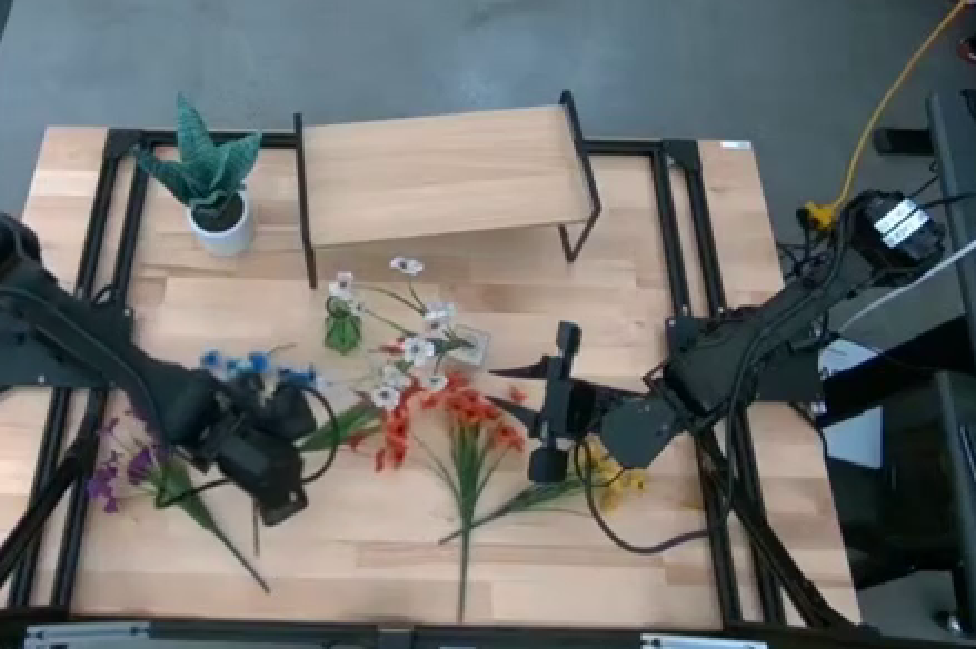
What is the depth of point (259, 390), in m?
0.855
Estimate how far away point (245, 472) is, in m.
0.693
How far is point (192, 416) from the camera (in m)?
0.681
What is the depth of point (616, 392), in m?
0.793
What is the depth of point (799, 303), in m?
0.702
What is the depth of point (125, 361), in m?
0.671
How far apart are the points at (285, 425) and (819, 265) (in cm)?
57.8
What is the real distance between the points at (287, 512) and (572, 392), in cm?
33.9
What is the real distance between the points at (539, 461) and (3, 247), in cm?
60.5
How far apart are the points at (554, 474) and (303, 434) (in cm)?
28.7
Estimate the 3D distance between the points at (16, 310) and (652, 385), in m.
0.630
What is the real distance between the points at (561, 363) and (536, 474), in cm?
12.8
